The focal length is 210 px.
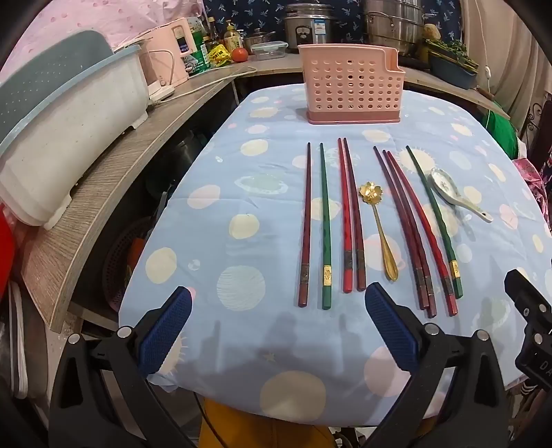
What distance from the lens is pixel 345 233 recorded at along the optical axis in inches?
8.01

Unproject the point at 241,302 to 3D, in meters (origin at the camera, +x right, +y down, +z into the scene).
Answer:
(-0.032, 0.071, 0.181)

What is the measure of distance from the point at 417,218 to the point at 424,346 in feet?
0.608

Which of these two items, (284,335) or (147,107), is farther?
(147,107)

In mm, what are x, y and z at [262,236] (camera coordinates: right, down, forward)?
(-15, 13, 219)

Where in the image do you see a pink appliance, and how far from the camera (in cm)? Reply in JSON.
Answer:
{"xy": [169, 59], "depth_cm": 45.4}

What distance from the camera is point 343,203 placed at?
0.747 ft

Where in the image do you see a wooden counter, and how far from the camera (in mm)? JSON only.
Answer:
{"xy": [114, 186], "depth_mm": 220}

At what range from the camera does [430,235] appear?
0.597 ft

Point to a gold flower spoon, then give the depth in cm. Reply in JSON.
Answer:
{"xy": [378, 221], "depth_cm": 20.9}

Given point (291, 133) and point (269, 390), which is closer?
point (269, 390)

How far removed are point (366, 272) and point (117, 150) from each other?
0.439 metres

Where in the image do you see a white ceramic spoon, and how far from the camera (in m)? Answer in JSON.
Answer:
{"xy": [452, 191], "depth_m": 0.208}

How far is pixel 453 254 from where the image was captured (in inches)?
6.43

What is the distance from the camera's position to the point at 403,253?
0.182m

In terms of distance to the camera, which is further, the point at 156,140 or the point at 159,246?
the point at 156,140

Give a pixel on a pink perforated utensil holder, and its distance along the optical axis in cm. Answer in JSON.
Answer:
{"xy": [350, 84], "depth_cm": 28.2}

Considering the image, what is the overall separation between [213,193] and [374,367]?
0.873 ft

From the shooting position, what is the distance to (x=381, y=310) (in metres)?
0.089

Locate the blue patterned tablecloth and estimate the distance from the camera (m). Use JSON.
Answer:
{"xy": [242, 193], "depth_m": 0.262}

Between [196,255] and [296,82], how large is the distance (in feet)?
2.064

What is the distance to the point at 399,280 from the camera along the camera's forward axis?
167mm

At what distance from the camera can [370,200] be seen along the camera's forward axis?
0.223m
